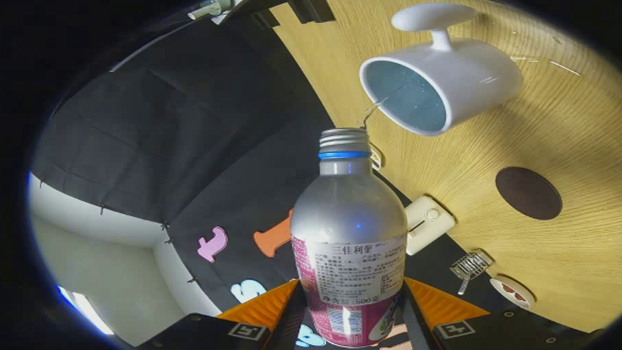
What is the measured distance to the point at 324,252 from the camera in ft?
0.320

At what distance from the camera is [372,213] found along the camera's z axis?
97mm

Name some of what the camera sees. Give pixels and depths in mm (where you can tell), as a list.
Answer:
- dark round coaster [529,193]
- round sticker [513,290]
- silver aluminium bottle [347,222]: 95 mm
- small metal clip [469,265]
- white switch-like box [429,221]: 433 mm
- wooden table [584,250]

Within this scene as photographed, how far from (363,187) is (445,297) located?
0.274ft

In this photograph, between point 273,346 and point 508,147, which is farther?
point 508,147

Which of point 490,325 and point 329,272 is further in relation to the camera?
point 329,272

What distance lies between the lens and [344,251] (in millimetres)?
94

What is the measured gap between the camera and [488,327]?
0.147 ft

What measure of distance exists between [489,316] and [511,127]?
0.186 meters

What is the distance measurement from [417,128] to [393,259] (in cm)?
9.5

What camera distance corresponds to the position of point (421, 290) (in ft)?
0.328

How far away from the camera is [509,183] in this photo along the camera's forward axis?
0.183 meters

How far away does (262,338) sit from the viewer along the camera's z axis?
0.207ft

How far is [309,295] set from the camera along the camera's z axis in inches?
4.38

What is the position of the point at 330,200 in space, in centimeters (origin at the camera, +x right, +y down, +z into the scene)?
(0.9, 1.4, 10.2)

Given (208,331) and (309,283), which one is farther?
(309,283)

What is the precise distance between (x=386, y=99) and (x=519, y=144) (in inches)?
5.57

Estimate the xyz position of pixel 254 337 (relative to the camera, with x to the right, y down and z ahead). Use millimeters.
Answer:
(-26, 70, 63)
